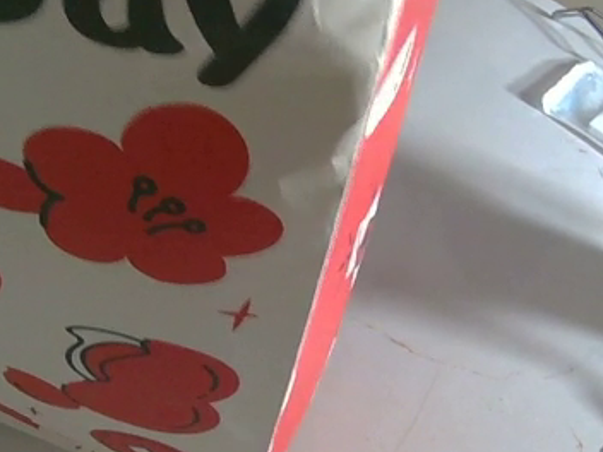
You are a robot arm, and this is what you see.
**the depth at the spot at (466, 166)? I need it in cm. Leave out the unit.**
47.2

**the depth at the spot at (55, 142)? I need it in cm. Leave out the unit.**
10.3

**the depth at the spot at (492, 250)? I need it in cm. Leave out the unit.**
42.7

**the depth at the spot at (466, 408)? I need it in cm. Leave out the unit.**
34.9

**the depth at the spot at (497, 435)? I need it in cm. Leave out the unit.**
34.3

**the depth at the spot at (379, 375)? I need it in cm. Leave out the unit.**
34.8

